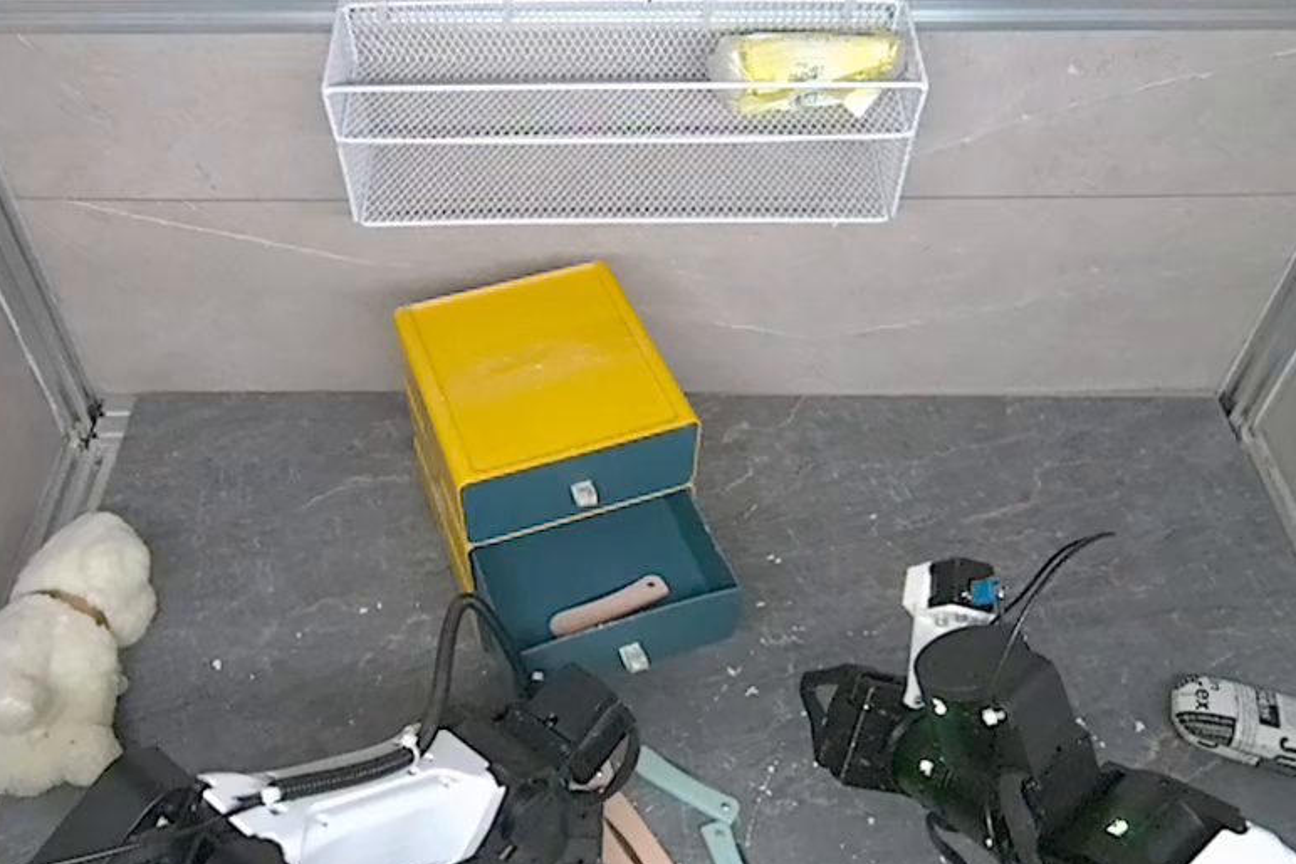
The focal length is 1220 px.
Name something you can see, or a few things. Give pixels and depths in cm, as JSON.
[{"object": "white plush dog toy", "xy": [22, 705], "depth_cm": 86.9}]
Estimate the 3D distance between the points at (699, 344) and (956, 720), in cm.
67.7
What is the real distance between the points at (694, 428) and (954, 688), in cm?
35.8
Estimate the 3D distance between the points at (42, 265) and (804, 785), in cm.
83.9
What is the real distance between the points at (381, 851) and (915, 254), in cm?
79.1
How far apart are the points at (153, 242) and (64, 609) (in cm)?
35.5
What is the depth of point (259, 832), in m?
0.503
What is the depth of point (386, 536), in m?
1.128
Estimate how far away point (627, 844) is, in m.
0.929
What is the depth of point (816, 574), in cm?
110.4
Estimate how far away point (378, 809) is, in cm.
57.6
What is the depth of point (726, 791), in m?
0.958
